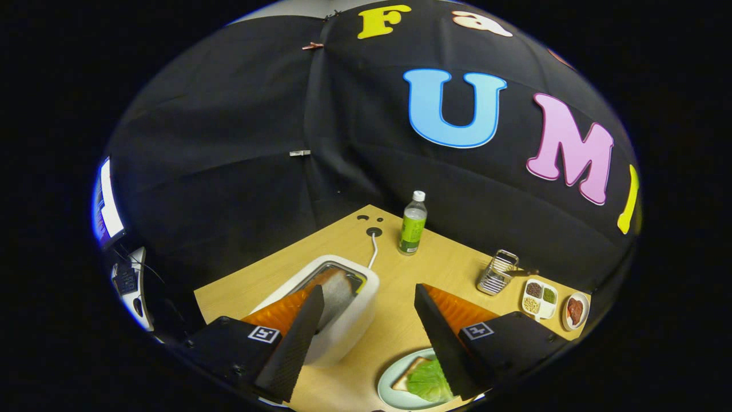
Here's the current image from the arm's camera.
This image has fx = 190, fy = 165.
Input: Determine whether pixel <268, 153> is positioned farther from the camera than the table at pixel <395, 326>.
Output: Yes.
